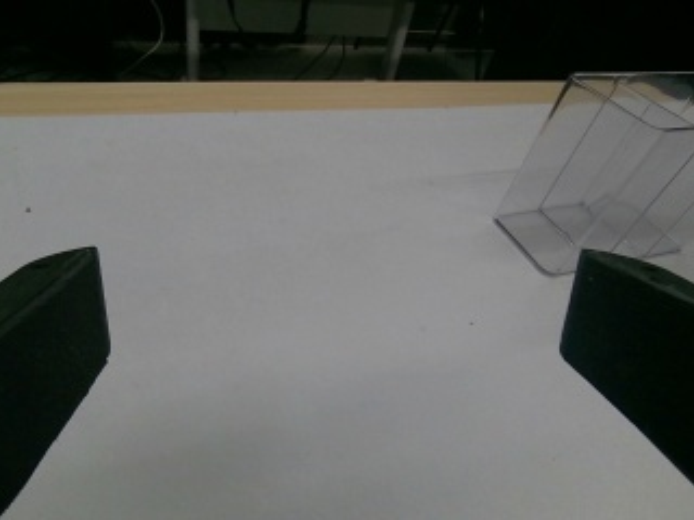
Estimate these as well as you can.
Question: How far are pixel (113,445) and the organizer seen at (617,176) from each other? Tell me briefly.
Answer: I get 10 inches.

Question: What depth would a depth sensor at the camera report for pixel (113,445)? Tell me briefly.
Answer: Estimated at 7 inches.

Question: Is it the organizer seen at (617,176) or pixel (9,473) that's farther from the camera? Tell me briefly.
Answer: The organizer seen at (617,176) is the farther one.

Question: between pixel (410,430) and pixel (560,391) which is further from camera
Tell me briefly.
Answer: I'd go with pixel (560,391).

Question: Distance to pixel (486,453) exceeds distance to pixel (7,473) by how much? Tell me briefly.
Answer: Pixel (486,453) is farther by 6 inches.

